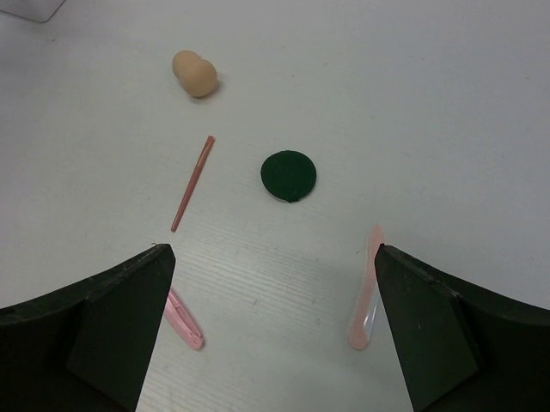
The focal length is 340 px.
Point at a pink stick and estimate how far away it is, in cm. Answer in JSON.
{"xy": [366, 292], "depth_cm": 28.0}
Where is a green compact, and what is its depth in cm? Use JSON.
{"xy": [289, 176], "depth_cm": 31.6}
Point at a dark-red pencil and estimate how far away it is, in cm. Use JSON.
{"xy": [192, 183], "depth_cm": 32.3}
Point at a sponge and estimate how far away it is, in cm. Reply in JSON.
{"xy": [194, 74], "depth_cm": 33.6}
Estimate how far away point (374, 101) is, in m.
0.35
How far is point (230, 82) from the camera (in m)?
0.37
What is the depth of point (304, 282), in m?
0.29
